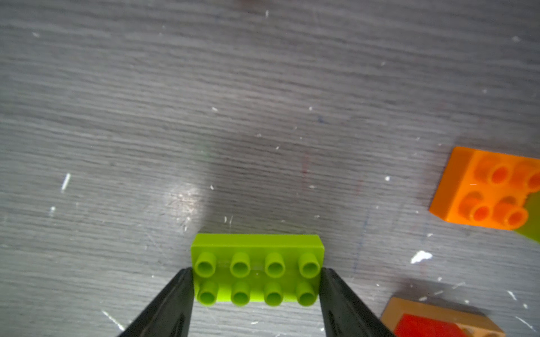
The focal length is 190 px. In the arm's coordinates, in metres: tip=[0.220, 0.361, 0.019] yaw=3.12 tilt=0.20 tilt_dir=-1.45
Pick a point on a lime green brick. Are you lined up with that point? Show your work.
Lime green brick: pixel (256, 262)
Where the gripper would land: (263, 277)
Error right in the picture ≈ -0.003 m
Error up in the picture ≈ 0.011 m
Picture right, in the arm's axes = (cos(yaw), sin(yaw)) = (cos(3.12), sin(3.12)) = (-1.000, 0.022)
Picture up, in the arm's axes = (-sin(yaw), cos(yaw)) = (-0.022, -1.000)
Move = error right × picture right + error up × picture up = -0.003 × (-1.000, 0.022) + 0.011 × (-0.022, -1.000) = (0.003, -0.011) m
New position = tip + move = (0.220, 0.361) + (0.003, -0.011) = (0.223, 0.350) m
Distance to move = √(0.003² + (-0.011)²) = 0.011 m
Lined up (within 0.02 m)? 0.011 < 0.02, so yes
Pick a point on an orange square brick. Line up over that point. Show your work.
Orange square brick: pixel (485, 190)
Where the gripper would land: (263, 277)
Error right in the picture ≈ 0.094 m
Error up in the picture ≈ 0.045 m
Picture right, in the arm's axes = (cos(yaw), sin(yaw)) = (cos(3.12), sin(3.12)) = (-1.000, 0.022)
Picture up, in the arm's axes = (-sin(yaw), cos(yaw)) = (-0.022, -1.000)
Move = error right × picture right + error up × picture up = 0.094 × (-1.000, 0.022) + 0.045 × (-0.022, -1.000) = (-0.095, -0.043) m
New position = tip + move = (0.220, 0.361) + (-0.095, -0.043) = (0.125, 0.318) m
Distance to move = √((-0.095)² + (-0.043)²) = 0.104 m
Already lined up (within 0.02 m)? 0.104 ≥ 0.02, so no
